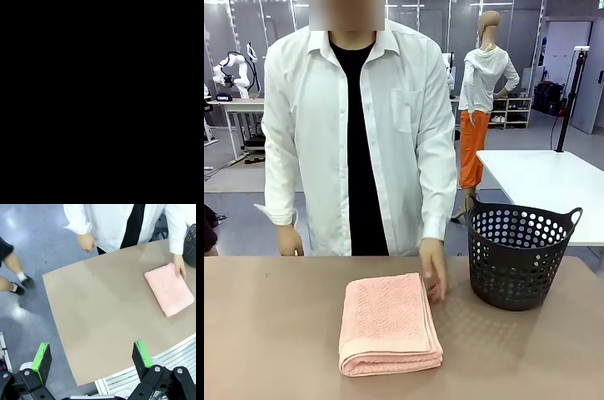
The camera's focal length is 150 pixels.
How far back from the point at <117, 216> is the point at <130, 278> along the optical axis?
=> about 0.169 m
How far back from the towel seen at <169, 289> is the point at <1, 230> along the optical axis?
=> about 1.270 m
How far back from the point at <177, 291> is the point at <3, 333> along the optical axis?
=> about 0.824 m
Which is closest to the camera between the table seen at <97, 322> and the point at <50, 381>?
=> the table seen at <97, 322>
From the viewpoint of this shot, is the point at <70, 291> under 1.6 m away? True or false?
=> true
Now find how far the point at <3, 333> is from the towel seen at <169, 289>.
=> about 1.766 m
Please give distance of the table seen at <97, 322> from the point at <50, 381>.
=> about 1.154 m
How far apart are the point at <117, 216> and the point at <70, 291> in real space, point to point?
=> about 0.431 m
